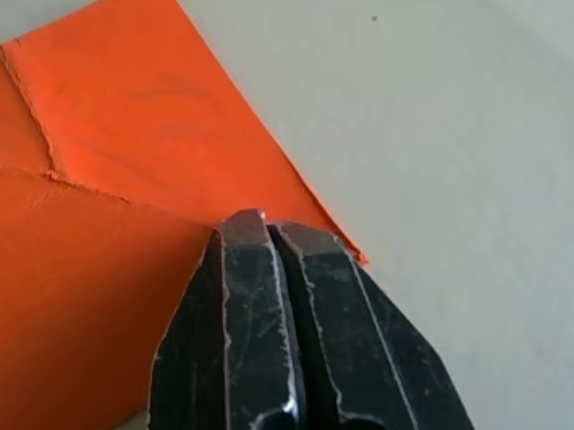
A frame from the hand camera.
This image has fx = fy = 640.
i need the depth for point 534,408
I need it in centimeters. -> ~10 cm
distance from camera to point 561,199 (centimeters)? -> ~12 cm
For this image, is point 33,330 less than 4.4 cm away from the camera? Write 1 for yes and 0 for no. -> 0
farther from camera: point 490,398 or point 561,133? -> point 561,133
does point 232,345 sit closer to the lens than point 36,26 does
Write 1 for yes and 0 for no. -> 1
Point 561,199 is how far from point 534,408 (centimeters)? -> ~4 cm
